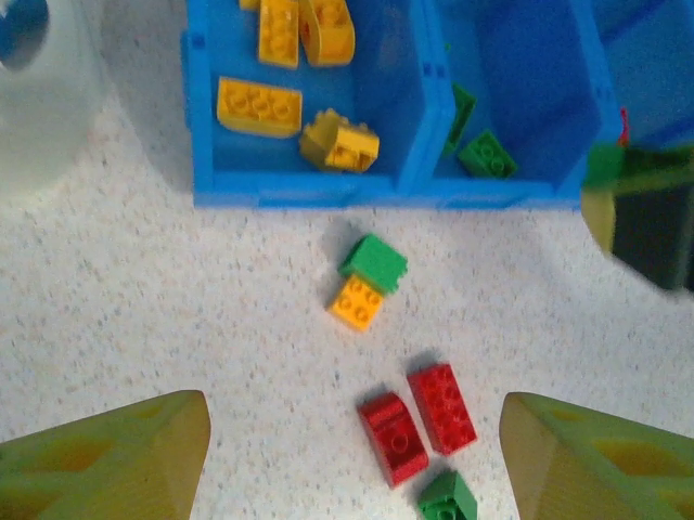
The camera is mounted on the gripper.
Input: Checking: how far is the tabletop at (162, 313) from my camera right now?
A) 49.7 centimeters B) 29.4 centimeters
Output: B
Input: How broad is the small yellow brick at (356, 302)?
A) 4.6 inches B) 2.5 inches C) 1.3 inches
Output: C
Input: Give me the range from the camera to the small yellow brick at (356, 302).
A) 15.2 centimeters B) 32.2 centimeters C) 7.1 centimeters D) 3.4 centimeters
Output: B
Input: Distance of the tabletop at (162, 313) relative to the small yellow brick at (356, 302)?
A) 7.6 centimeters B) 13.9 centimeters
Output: B
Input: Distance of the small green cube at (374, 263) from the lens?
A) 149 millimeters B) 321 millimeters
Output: B
